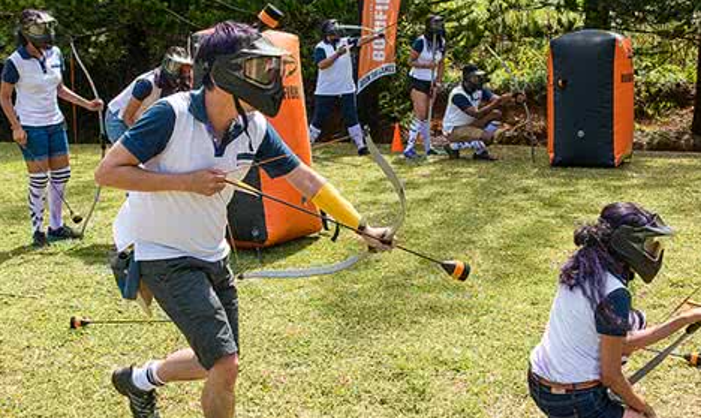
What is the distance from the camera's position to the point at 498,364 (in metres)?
4.78

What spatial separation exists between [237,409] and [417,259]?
2.86m

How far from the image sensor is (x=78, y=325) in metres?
5.21

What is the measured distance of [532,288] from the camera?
20.0 ft

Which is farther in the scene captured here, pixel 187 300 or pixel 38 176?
pixel 38 176

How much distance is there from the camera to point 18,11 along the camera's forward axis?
52.2 ft

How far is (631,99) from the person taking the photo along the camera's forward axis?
1111 cm

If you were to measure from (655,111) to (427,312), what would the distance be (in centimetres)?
1190

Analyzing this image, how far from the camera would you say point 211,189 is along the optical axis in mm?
3254

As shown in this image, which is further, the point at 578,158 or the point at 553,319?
the point at 578,158

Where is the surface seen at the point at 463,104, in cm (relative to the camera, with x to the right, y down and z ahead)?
(152, -141, 1171)

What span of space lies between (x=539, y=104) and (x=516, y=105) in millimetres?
576

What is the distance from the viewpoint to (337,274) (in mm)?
6599

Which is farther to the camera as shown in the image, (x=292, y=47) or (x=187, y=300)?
(x=292, y=47)

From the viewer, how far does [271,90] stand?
333 centimetres

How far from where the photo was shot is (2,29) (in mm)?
15993

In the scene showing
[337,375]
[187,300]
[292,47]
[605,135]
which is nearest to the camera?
[187,300]

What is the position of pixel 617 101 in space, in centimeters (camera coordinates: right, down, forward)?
(324, -131, 1056)

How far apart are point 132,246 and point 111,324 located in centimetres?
216

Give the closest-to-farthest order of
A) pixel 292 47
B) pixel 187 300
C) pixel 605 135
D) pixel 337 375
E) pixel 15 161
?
pixel 187 300
pixel 337 375
pixel 292 47
pixel 605 135
pixel 15 161

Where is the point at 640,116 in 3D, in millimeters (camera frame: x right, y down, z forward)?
(5333, -1708, 15999)

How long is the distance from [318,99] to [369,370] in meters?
8.07

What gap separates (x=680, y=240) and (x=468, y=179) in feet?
11.7
